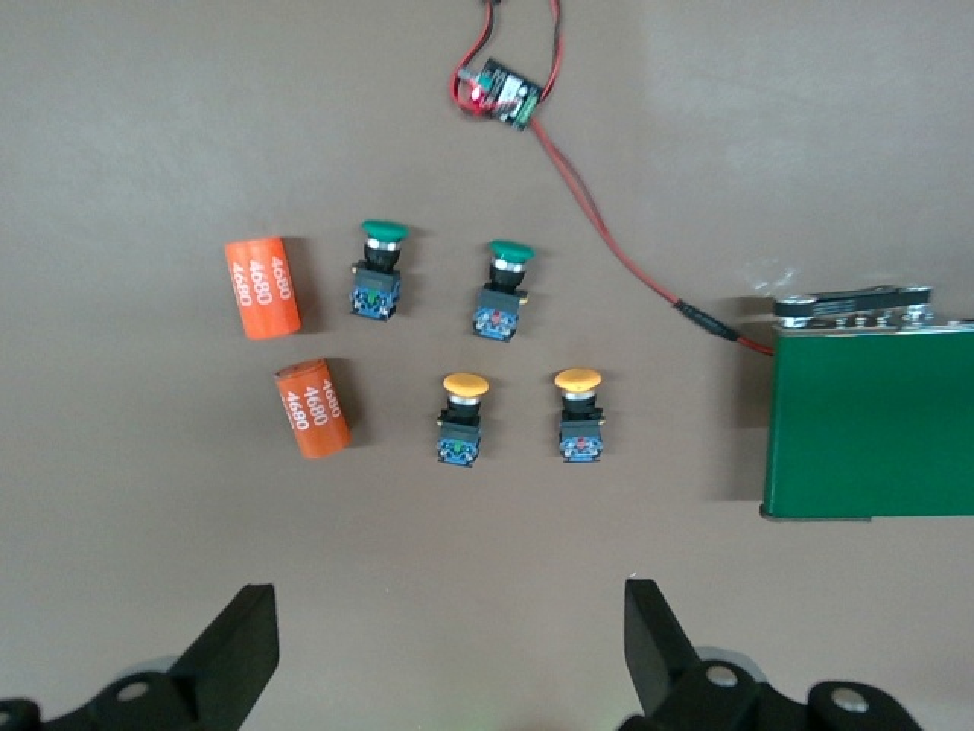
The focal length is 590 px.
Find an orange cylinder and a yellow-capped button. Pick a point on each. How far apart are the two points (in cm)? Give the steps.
Orange cylinder: at (259, 262), depth ≈ 47.9 cm
Yellow-capped button: at (576, 379), depth ≈ 50.0 cm
Gap across the image ≈ 27.8 cm
Depth gap = 50.0 - 47.9 = 2.1 cm
Straight-line distance = √(gap across the image² + depth gap²) = √(27.8² + 2.1²) = 27.9 cm
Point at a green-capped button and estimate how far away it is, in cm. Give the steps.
Pixel: (390, 232)
Edges: (363, 228), (409, 233)
Apparent size = √((409 - 363)² + (233 - 228)²) = 46 px
Physical size ≈ 3.6 cm
Distance from the camera = focal length · physical size / apparent size = 590 · 3.6 / 46 = 46.2 cm
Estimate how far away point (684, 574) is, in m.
0.573
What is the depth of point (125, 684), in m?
0.104
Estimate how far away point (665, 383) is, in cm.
52.0
